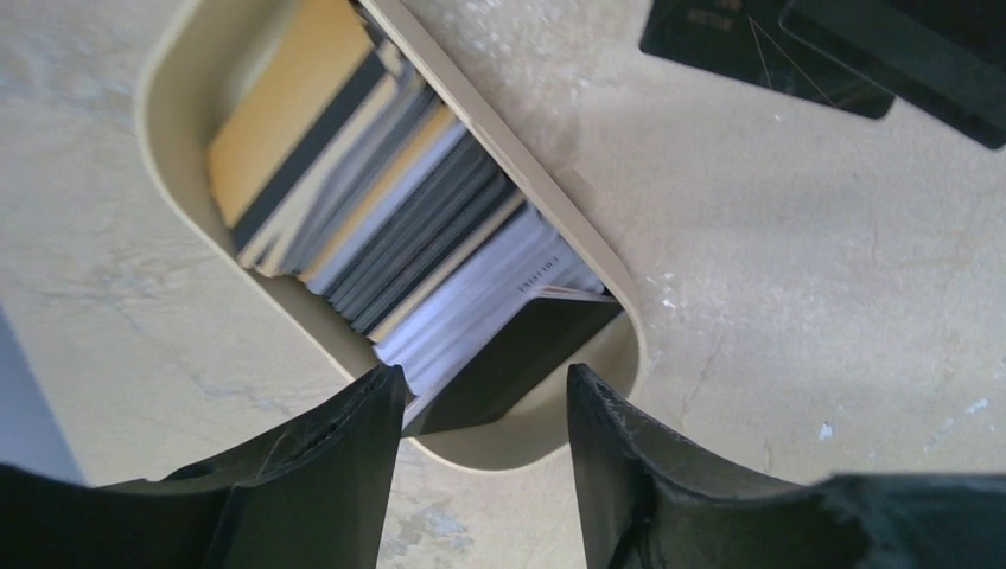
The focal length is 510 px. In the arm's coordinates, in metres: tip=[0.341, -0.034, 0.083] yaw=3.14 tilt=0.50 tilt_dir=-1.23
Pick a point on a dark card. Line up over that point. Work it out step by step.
Dark card: pixel (721, 36)
Going straight down, the gripper lands at: (505, 328)
Gap right in the picture ≈ 0.066 m
Gap up in the picture ≈ 0.095 m
Picture right, in the arm's axes = (cos(yaw), sin(yaw)) = (cos(3.14), sin(3.14)) = (-1.000, 0.002)
Picture up, in the arm's axes = (-sin(yaw), cos(yaw)) = (-0.002, -1.000)
Move = gap right × picture right + gap up × picture up = 0.066 × (-1.000, 0.002) + 0.095 × (-0.002, -1.000) = (-0.066, -0.095) m
New position = tip + move = (0.341, -0.034) + (-0.066, -0.095) = (0.275, -0.129) m
Length of the move = √((-0.066)² + (-0.095)²) = 0.116 m
Lined up already (within 0.02 m)? 0.116 ≥ 0.02, so no
